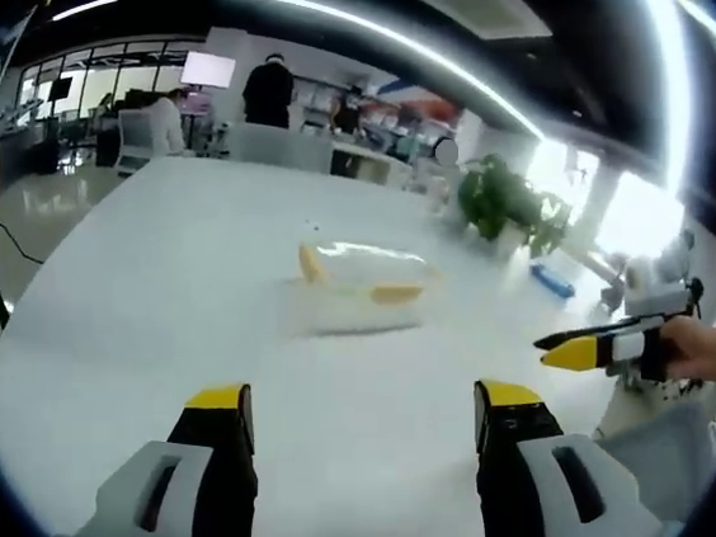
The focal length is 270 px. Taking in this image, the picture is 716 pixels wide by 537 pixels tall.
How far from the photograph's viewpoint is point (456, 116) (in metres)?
4.692

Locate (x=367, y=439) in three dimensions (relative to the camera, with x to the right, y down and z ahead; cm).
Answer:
(0.7, 14.7, 19.8)

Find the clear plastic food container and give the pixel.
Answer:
[359, 286]

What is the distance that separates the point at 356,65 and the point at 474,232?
4.499 meters

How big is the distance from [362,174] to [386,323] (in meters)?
3.368

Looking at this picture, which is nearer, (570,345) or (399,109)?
(570,345)

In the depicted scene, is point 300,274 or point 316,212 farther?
point 316,212

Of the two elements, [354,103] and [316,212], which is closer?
[316,212]

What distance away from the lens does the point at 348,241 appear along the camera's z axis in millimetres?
536

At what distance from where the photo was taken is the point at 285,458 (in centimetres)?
16.3

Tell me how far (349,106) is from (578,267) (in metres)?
3.939

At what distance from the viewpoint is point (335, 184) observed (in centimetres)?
95.2

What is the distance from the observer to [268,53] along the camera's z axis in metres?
3.177

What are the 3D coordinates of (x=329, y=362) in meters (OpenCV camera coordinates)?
(-0.030, 0.096, 0.264)

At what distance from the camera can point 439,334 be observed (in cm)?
35.5

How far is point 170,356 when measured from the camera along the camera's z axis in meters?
0.199

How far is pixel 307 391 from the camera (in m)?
0.226

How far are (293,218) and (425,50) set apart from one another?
415.9 centimetres
